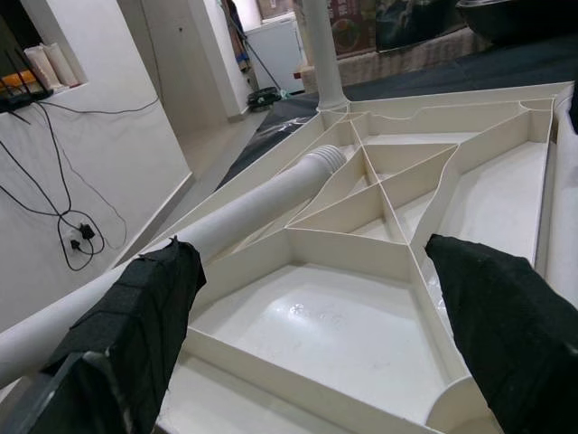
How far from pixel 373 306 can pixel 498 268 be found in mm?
175

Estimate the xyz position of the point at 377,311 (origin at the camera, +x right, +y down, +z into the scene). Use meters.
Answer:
(0.054, 0.062, 0.236)

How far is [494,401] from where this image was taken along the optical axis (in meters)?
0.075

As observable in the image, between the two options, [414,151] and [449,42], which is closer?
[414,151]

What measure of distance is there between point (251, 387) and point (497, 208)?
22.2 cm

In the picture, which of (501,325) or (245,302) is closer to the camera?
(501,325)

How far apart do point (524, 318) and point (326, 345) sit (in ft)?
0.565

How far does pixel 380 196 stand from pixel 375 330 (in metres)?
0.122

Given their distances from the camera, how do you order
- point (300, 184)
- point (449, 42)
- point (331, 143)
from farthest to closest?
1. point (449, 42)
2. point (331, 143)
3. point (300, 184)

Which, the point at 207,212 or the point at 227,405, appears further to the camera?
the point at 207,212

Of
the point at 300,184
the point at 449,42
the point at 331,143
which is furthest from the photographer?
the point at 449,42

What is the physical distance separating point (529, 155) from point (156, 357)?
0.368 m

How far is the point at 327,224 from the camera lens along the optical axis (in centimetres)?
30.1

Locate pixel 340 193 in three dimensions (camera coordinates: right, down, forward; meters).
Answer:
(0.046, -0.019, 0.349)

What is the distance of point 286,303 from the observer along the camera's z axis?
26.4 centimetres

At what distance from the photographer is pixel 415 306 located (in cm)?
22.8

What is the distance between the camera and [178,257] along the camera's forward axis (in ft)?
0.298

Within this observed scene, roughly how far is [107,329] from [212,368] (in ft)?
0.612

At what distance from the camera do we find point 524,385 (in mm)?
65

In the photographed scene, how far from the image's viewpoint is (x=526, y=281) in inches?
2.72

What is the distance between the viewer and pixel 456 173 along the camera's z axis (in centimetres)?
33.0

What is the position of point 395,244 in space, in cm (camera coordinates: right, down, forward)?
(6.5, 2.0, 23.5)

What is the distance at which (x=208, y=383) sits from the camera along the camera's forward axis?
8.72 inches
